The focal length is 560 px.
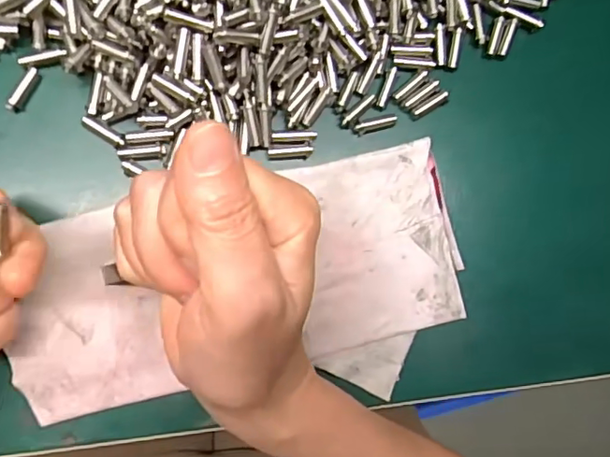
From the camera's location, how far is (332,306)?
0.26m

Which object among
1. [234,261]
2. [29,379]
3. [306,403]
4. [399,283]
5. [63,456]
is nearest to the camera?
[234,261]

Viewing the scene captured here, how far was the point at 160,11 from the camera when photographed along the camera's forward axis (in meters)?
0.24

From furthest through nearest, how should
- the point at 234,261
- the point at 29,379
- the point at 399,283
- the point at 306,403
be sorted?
the point at 399,283
the point at 29,379
the point at 306,403
the point at 234,261

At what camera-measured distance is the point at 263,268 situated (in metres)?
0.16

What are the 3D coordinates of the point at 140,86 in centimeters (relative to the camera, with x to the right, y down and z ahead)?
(-7.3, -6.3, 24.9)

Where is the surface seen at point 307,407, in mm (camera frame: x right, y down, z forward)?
(1, 63, 199)

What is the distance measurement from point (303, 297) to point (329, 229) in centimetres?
9.9

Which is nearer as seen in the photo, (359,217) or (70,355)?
(70,355)

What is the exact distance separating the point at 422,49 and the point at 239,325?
0.598ft

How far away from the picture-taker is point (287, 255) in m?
0.17

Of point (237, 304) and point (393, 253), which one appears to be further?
point (393, 253)

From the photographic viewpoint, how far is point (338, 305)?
0.26 m

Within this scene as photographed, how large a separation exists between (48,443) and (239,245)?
15.3 cm

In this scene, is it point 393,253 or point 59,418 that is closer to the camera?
point 59,418

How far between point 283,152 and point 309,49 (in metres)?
0.05

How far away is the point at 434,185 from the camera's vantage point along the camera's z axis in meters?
0.27

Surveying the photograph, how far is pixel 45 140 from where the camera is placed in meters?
0.27

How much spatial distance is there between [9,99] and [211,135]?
14.5 cm

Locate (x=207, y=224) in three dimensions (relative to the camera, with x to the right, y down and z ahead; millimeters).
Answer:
(-26, -1, 151)

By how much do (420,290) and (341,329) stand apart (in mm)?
42

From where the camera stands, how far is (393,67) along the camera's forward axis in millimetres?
274

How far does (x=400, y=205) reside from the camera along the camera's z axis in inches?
10.64
